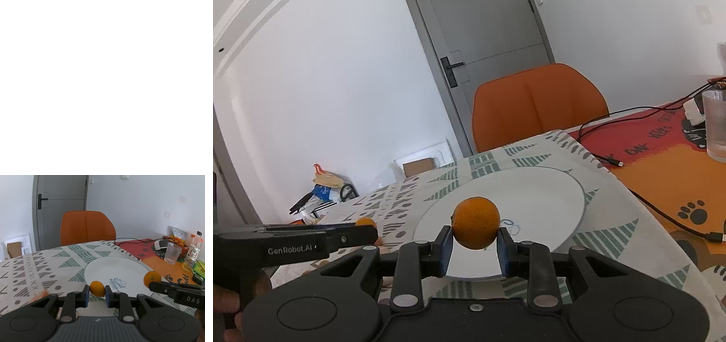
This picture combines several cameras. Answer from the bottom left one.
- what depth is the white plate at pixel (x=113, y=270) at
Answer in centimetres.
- Roughly 35.1 centimetres.
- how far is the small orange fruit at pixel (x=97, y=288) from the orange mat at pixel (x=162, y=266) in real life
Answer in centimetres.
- Roughly 43.9 centimetres.
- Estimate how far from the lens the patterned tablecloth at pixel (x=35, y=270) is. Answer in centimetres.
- Roughly 30.7 centimetres.
